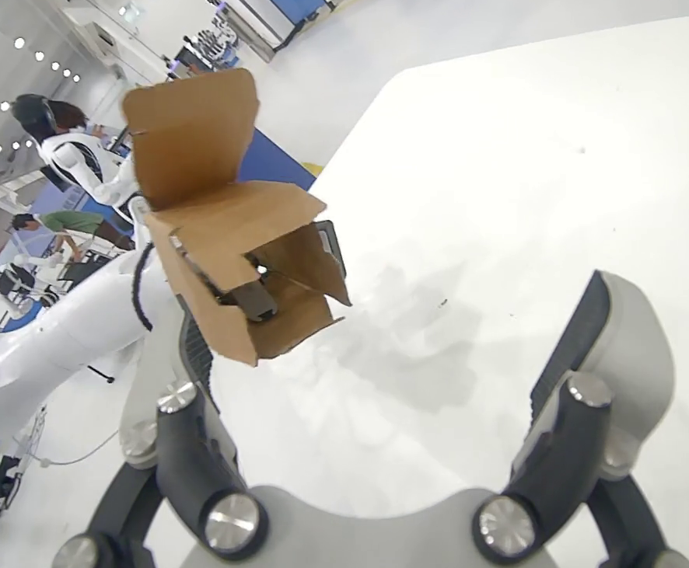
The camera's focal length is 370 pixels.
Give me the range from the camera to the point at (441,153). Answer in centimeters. 52.2
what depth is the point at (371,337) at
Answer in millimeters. 439
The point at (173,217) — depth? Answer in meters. 0.222
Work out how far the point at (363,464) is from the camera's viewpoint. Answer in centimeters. 36.2
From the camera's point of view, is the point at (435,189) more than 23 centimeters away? yes
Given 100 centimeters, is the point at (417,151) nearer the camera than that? yes
